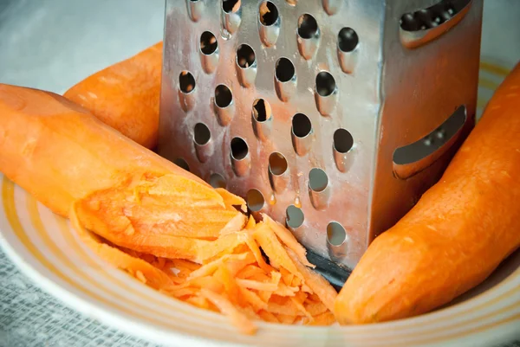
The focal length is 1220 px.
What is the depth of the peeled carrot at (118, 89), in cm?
53.8
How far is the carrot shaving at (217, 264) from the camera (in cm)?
47.0
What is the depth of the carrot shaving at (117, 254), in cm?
46.7
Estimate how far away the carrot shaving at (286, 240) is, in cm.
48.7
